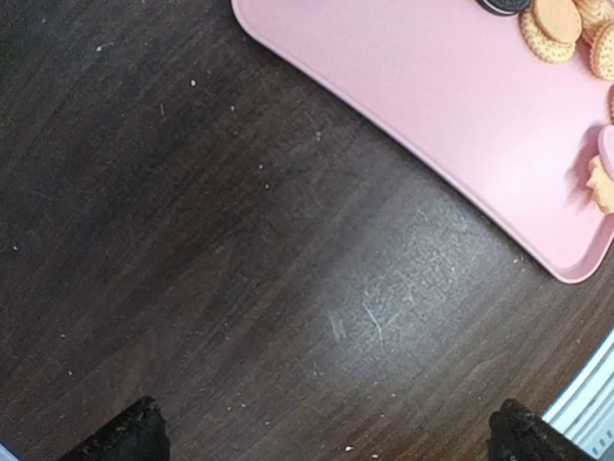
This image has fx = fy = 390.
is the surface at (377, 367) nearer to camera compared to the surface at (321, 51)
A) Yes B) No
B

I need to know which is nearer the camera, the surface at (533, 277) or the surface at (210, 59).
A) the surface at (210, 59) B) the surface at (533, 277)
A

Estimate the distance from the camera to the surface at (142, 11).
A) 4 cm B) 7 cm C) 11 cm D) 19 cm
D

